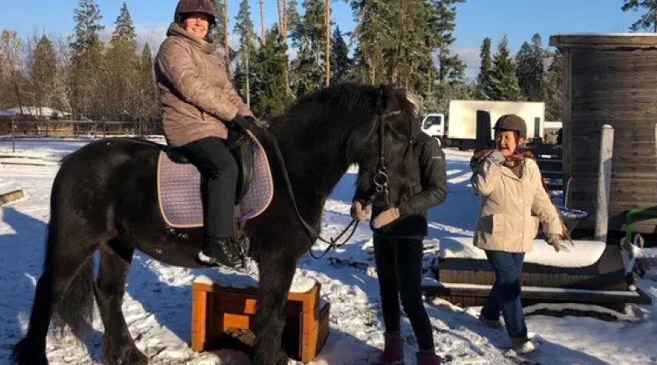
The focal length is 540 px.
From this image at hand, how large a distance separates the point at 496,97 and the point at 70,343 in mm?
48282

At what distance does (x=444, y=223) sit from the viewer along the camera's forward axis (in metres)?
11.3

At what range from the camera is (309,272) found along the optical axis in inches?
279

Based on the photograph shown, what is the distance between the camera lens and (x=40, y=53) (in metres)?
54.8

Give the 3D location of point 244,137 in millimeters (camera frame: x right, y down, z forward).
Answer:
(-573, -305, 3692)

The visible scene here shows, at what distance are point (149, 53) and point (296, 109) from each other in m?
70.3

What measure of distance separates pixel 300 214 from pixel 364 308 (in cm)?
240

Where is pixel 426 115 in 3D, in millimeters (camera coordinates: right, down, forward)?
(6369, -4315, 35331)

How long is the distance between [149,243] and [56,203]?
28.7 inches

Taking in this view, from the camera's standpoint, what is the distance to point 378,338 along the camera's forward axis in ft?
15.9

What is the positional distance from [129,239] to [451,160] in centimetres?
2245

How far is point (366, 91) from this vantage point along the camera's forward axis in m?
3.51

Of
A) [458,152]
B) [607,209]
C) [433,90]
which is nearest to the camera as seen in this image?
[607,209]

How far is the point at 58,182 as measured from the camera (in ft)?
12.7

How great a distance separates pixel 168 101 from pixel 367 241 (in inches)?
233

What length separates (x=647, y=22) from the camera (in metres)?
42.3

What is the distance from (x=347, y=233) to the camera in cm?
1009

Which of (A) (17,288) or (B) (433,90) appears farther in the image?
(B) (433,90)

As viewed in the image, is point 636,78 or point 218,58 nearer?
point 218,58

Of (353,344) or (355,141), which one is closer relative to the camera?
(355,141)

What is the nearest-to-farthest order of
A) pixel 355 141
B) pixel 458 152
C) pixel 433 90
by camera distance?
pixel 355 141
pixel 458 152
pixel 433 90

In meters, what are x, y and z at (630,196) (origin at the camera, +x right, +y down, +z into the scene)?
(5.41, 0.25, 9.83)

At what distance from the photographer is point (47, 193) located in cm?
1372
